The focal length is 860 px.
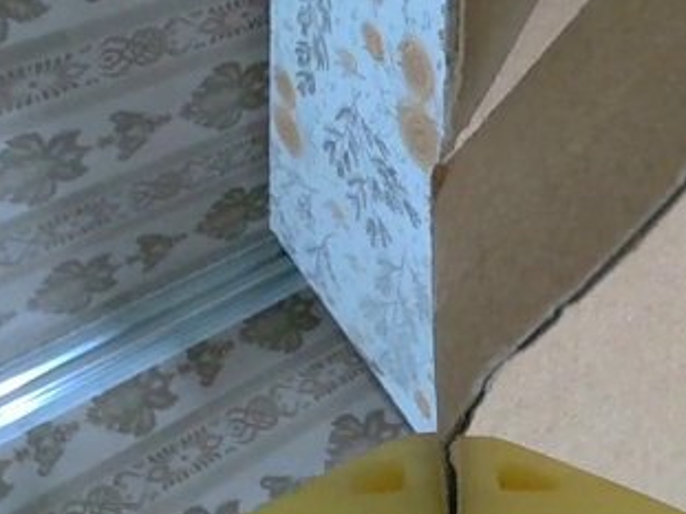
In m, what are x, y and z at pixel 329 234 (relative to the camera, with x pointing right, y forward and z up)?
(-0.009, 0.629, 0.017)

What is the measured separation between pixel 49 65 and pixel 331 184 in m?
0.189

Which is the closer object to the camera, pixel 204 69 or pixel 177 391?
pixel 204 69

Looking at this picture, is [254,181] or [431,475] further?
[254,181]

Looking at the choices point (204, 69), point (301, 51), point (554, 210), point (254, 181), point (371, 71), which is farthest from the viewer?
point (254, 181)

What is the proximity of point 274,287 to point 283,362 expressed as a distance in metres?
0.070

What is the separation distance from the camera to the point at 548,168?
85 mm

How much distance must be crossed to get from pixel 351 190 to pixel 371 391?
0.835 ft

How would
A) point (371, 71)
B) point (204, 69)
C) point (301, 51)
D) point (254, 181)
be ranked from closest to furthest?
point (371, 71), point (301, 51), point (204, 69), point (254, 181)

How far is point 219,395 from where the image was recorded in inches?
29.45

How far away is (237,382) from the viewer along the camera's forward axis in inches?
29.72

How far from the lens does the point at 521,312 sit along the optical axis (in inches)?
3.08

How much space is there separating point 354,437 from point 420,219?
0.984 feet

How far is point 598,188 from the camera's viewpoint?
0.077m

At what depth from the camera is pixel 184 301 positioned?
2.508ft

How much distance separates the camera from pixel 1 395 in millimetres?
711

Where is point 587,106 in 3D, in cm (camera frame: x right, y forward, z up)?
(2.5, 8.4, 1.5)

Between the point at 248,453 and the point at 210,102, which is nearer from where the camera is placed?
the point at 210,102

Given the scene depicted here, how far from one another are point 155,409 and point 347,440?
15.8 centimetres

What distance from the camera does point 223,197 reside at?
0.709 metres

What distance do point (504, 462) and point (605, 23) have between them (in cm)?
4.7

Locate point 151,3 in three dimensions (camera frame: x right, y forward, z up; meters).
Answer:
(-0.114, 0.514, 0.151)

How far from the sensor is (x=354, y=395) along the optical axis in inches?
29.66
